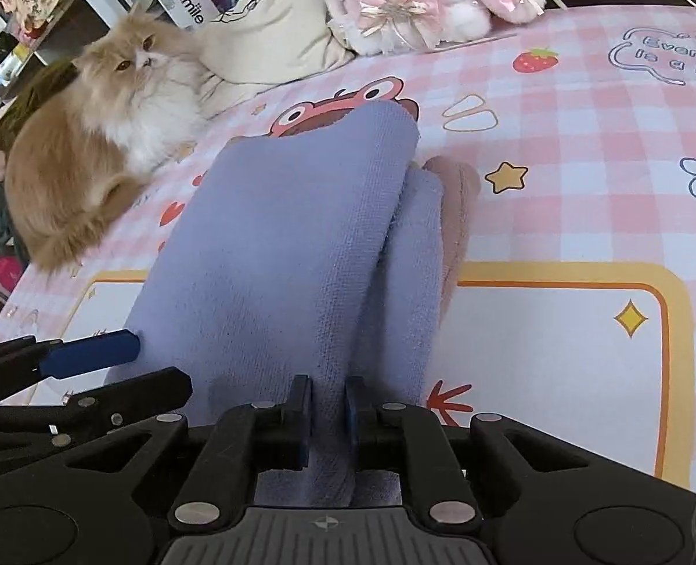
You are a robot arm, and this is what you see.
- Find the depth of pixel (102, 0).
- Estimated at 48.5 centimetres.
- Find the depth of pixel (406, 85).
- Estimated at 34.6 centimetres.
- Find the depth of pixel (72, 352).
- Estimated at 19.1 centimetres.
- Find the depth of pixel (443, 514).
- Estimated at 5.7 centimetres.
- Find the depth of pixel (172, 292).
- Estimated at 20.0 centimetres.
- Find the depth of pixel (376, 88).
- Estimated at 36.6 centimetres.
